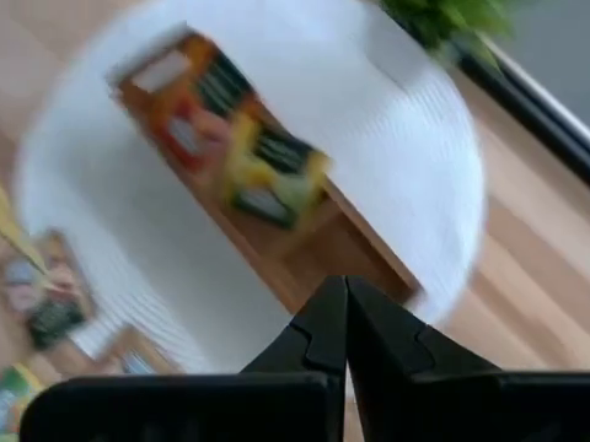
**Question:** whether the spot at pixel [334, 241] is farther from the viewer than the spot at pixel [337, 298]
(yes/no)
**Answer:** Yes.

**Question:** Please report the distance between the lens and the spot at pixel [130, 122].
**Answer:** Approximately 13.1 inches.

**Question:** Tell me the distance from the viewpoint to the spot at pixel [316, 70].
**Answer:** Approximately 13.6 inches.

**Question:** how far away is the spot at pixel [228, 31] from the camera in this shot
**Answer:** Approximately 13.9 inches.

